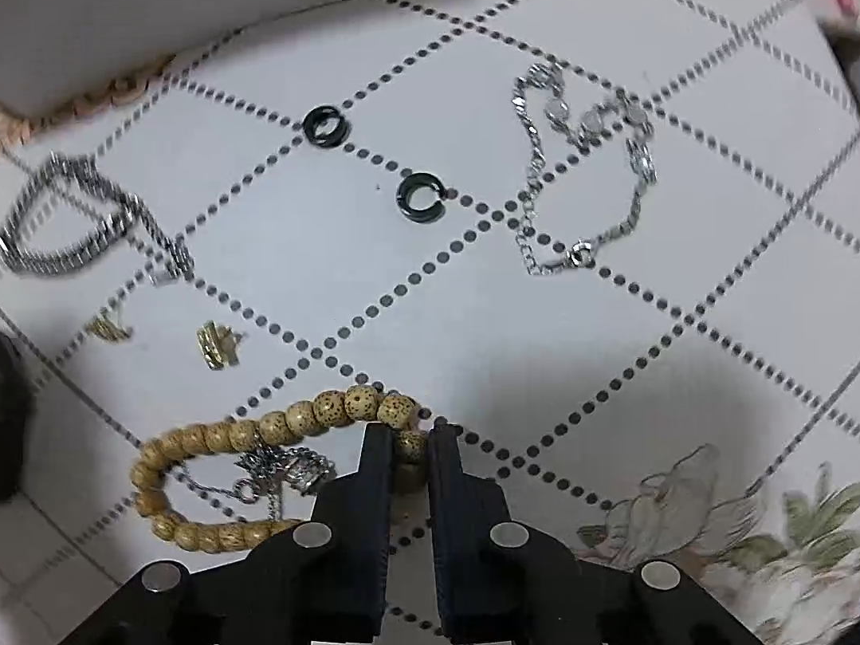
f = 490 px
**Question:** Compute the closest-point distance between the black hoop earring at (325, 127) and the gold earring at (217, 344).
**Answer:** 6.3 cm

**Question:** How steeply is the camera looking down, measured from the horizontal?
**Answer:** 84°

